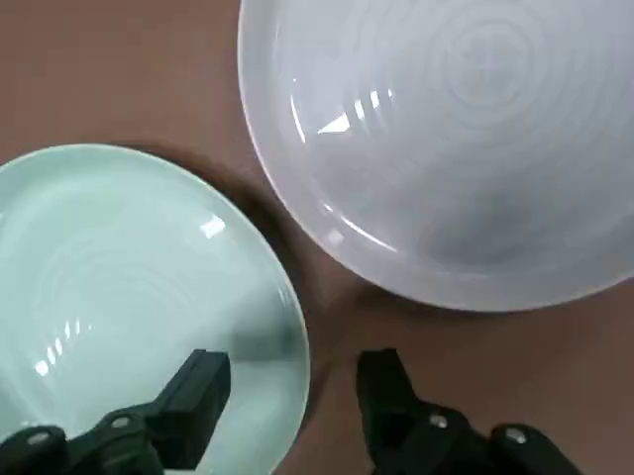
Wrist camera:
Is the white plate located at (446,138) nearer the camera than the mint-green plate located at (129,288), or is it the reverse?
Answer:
The white plate.
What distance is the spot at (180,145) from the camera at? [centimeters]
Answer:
17.1 cm.
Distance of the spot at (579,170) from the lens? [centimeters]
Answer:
14.9 cm.
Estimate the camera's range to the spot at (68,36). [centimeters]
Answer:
16.7 cm.
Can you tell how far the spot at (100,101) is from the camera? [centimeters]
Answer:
17.1 cm.
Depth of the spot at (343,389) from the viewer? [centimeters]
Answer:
18.4 cm.
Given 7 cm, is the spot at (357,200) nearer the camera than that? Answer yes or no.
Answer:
No.
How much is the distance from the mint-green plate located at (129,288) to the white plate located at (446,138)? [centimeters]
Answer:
16.2 cm.
